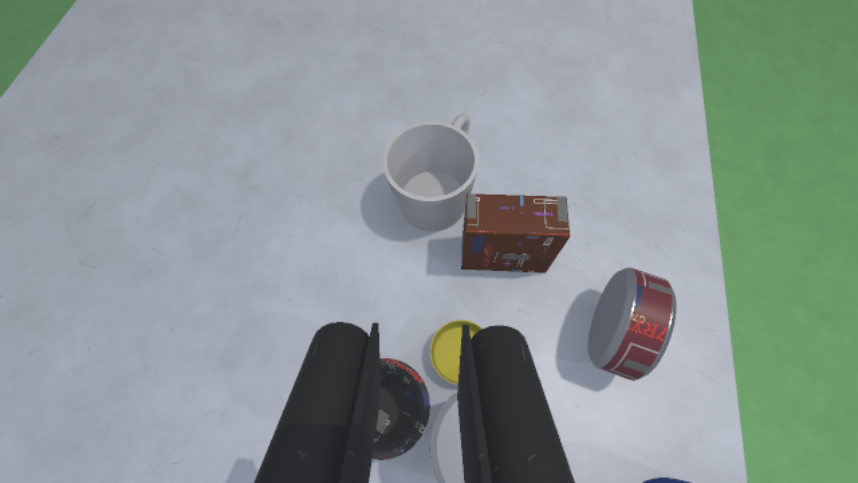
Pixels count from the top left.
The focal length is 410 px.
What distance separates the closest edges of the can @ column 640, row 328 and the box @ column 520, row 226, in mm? 50 mm
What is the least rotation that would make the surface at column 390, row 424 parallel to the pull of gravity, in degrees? 90°
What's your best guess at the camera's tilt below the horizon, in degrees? 66°
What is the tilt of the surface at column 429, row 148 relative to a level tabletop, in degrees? 84°
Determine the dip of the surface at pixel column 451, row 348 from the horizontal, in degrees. 0°
